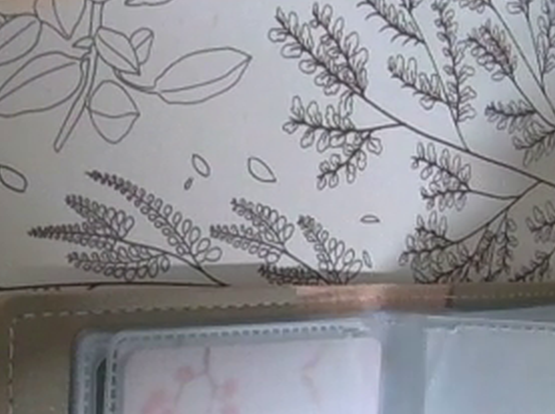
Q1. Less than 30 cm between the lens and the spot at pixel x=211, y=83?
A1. Yes

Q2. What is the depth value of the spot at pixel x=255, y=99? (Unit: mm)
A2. Estimated at 146 mm.

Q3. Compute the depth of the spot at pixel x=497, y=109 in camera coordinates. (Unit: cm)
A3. 18.8 cm or so.

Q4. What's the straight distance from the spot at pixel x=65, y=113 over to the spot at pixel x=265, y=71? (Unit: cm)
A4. 4.1 cm

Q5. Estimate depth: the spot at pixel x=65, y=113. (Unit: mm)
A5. Depth: 122 mm.

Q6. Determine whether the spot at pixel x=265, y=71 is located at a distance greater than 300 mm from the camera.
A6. No

